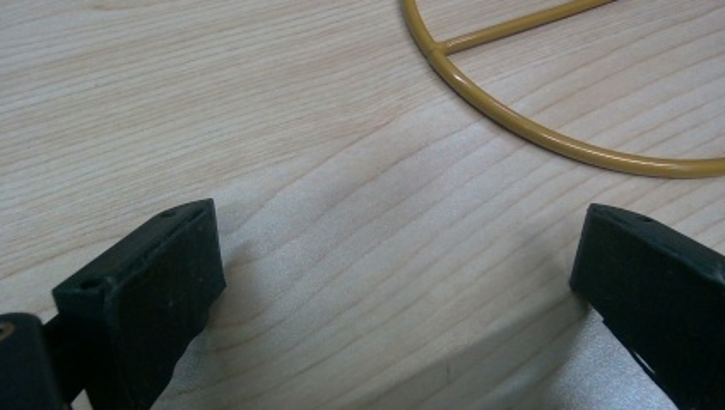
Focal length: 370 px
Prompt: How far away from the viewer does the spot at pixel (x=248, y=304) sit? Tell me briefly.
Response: Somewhere near 102 millimetres.

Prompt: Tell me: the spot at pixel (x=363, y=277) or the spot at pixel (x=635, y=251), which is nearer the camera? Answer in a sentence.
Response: The closer one is the spot at pixel (x=635, y=251).

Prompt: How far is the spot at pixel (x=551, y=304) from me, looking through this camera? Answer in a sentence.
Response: That's 105 millimetres.

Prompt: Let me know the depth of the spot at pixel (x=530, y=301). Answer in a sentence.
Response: I'd say 106 millimetres.

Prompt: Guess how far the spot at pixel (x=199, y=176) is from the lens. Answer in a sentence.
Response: The spot at pixel (x=199, y=176) sits about 119 millimetres away.

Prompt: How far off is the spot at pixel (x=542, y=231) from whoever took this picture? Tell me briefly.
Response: Estimated at 114 millimetres.

